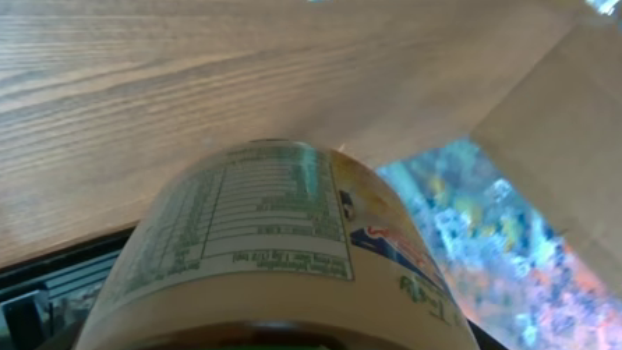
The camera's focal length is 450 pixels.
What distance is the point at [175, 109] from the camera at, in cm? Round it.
32 cm.
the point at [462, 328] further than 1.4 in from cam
Yes.
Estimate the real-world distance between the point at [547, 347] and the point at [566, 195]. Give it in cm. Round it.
32 cm.
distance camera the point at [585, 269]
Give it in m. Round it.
0.85 m.
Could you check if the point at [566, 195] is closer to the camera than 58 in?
Yes.
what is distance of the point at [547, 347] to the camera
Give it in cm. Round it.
92 cm.
